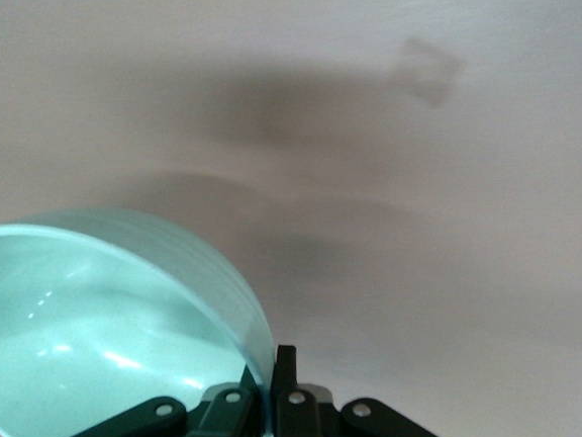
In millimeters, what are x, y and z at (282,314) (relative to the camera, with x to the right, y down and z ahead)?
(-6, 64, 259)

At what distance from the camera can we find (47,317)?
0.546ft

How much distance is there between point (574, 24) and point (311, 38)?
0.380 feet

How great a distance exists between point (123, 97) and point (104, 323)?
119 millimetres

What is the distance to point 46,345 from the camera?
167 millimetres

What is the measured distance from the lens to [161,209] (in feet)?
0.787

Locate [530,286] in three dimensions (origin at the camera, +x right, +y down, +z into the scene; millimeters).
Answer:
(141, 40, 224)

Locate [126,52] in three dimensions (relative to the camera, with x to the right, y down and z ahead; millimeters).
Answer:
(-84, -86, 204)

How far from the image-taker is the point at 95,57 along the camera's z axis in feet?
0.680

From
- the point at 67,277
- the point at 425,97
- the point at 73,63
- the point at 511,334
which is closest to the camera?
the point at 67,277

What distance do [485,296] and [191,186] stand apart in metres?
0.187

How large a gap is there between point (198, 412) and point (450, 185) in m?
0.163

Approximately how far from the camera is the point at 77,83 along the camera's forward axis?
0.705ft

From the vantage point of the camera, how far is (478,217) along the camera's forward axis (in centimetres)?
21.1

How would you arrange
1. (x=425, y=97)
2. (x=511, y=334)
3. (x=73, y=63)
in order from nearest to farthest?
(x=425, y=97)
(x=73, y=63)
(x=511, y=334)

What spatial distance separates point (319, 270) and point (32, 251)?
0.486 feet

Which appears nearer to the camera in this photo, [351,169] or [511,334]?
[351,169]

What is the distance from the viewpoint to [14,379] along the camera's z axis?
6.17 inches

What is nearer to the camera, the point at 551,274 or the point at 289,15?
the point at 289,15

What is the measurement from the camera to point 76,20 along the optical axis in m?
0.201

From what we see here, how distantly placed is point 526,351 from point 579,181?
0.376ft

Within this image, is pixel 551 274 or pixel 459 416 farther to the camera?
pixel 459 416

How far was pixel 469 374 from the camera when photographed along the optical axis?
25.8 cm
